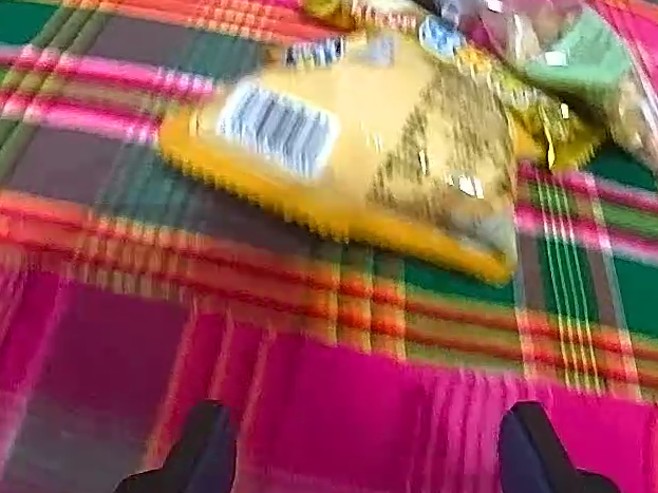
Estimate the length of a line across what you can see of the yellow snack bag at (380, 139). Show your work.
Physical size: about 8.1 cm
Edge pixels: (218, 94), (516, 177)
Apparent size = sqrt((516 - 218)^2 + (177 - 94)^2) = 309 px
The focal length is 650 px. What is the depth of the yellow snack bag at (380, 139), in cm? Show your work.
Distance = focal length * physical size / apparent size = 650 * 8.1 / 309 = 17.0 cm
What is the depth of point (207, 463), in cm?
10.0
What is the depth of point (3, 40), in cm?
23.0
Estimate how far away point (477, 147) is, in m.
0.17
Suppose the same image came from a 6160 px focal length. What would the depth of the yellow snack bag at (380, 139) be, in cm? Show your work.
Distance = focal length * physical size / apparent size = 6160 * 8.1 / 309 = 161.5 cm
